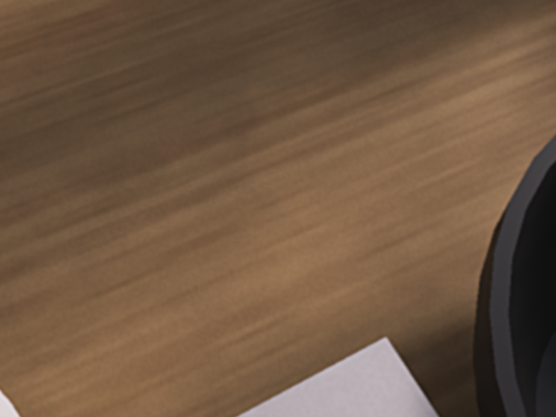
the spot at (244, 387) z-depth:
6.8 in
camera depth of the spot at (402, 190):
7.9 in
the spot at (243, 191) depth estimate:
7.5 in
